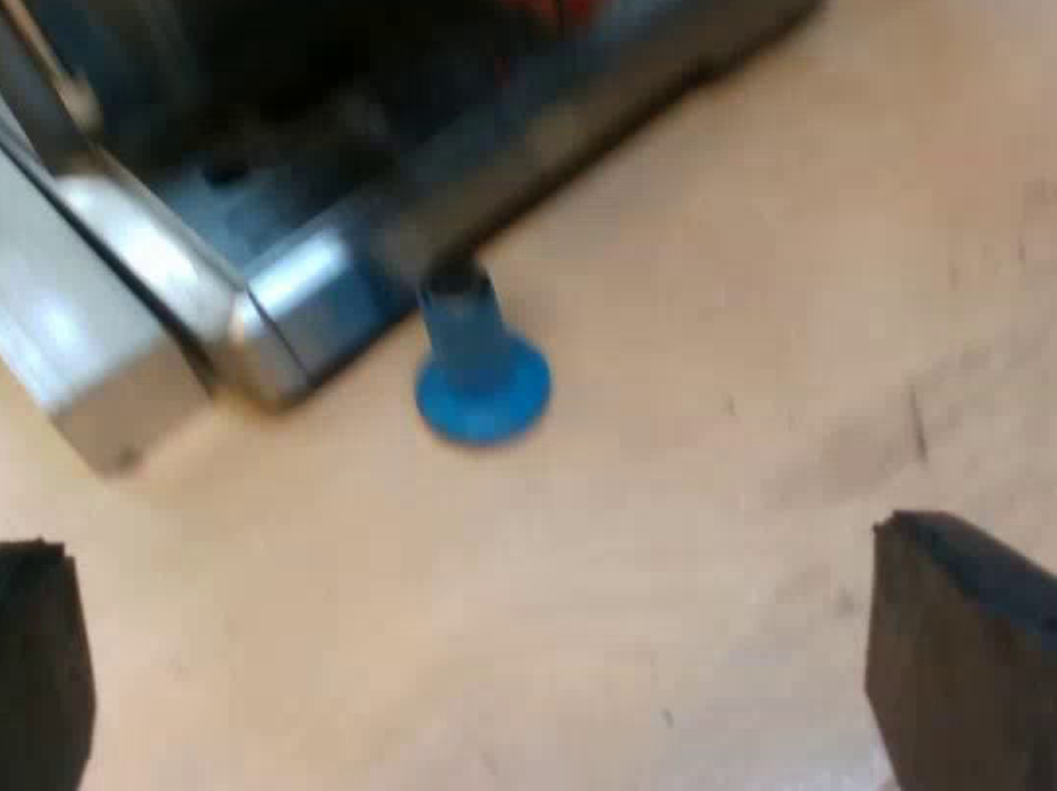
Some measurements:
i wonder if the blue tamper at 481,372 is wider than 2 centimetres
Yes.
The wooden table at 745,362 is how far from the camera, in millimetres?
432 millimetres.
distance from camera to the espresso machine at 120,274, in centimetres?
45.9 centimetres.
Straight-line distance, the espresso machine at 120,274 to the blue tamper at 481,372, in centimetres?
15.2 centimetres.
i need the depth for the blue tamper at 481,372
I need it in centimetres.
40.8 centimetres.
